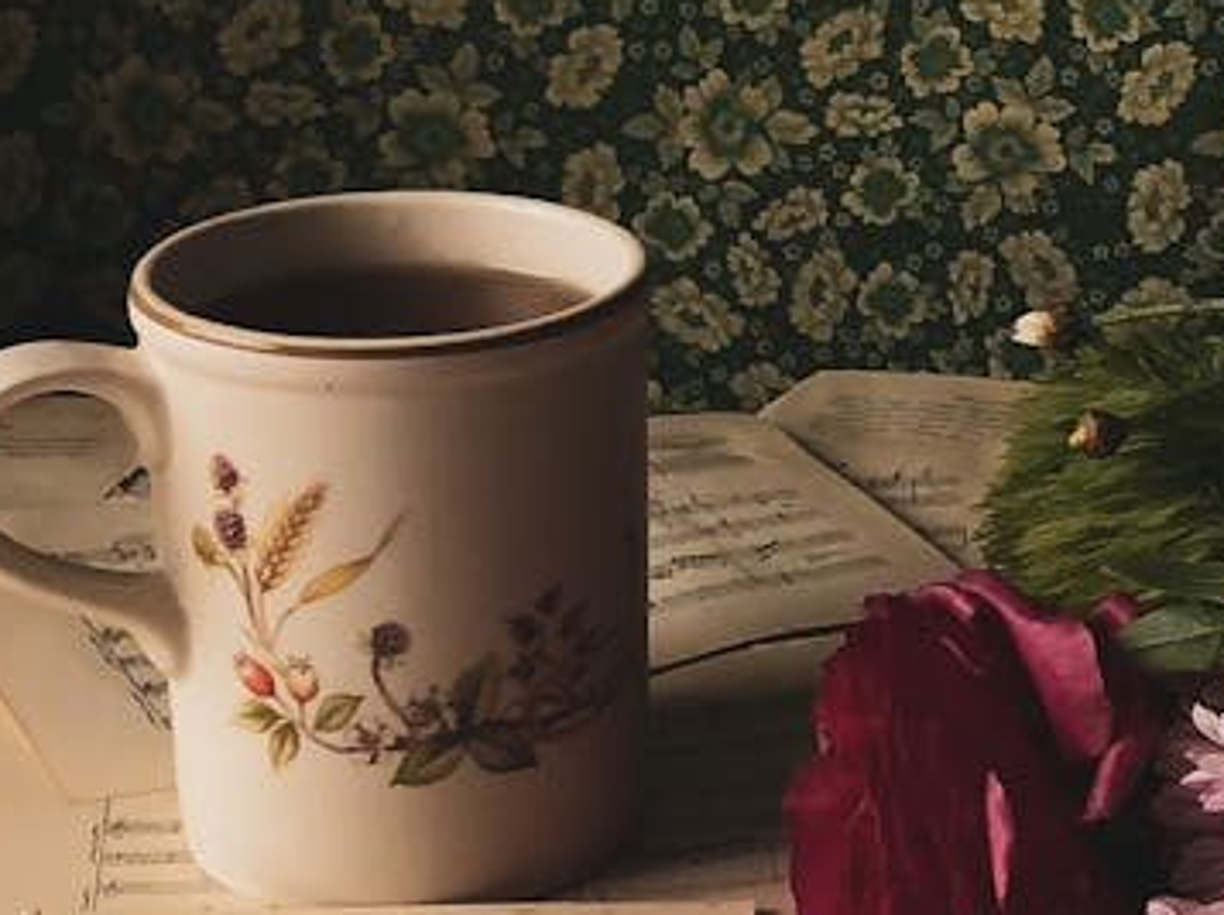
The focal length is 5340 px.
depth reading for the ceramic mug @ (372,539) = 77.6 cm
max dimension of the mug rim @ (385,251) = 7.7 cm
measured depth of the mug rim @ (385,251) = 84.5 cm
